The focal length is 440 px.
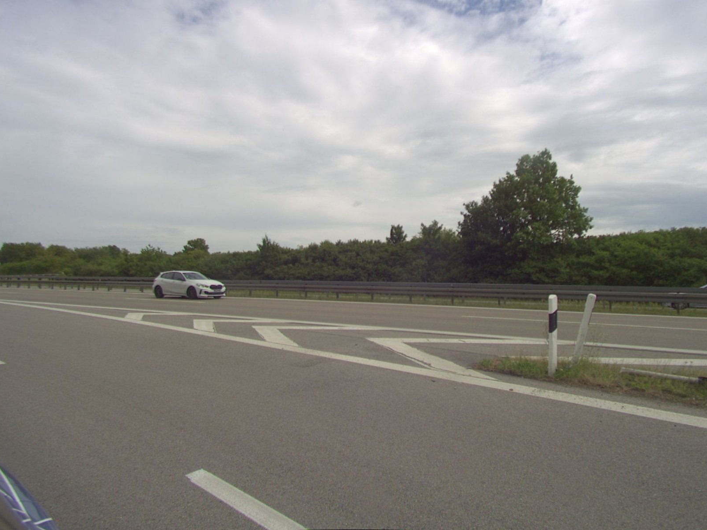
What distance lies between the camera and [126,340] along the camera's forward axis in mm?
9316

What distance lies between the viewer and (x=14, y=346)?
8.67 metres

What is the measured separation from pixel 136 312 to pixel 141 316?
132 cm

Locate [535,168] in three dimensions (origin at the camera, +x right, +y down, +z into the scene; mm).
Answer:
(15680, -8064, 37828)

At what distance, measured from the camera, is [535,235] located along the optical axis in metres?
36.2

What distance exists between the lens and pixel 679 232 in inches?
1314

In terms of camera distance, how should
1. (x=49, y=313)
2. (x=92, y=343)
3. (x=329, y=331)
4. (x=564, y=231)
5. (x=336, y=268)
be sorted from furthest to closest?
1. (x=336, y=268)
2. (x=564, y=231)
3. (x=49, y=313)
4. (x=329, y=331)
5. (x=92, y=343)

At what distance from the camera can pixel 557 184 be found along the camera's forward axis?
37018 millimetres

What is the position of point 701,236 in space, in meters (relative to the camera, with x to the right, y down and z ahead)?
(25.71, -2.02, 32.39)

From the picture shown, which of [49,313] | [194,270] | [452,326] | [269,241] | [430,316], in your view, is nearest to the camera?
[452,326]

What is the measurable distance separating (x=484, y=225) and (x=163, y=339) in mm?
35094

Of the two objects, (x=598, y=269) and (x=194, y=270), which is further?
(x=194, y=270)

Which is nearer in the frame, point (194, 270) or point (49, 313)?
point (49, 313)

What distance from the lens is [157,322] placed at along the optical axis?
40.6 feet

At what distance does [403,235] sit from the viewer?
46.3 m

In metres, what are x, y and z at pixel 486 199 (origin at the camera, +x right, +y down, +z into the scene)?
(11.75, -5.63, 38.72)

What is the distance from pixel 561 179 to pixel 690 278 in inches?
532

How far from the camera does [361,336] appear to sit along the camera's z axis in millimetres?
9622

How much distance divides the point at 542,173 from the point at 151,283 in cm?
3288

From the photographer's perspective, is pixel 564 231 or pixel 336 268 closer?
pixel 564 231

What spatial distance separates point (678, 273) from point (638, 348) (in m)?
27.2

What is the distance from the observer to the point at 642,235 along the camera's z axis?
33.3 metres

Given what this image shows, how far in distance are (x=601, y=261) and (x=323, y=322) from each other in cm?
2908
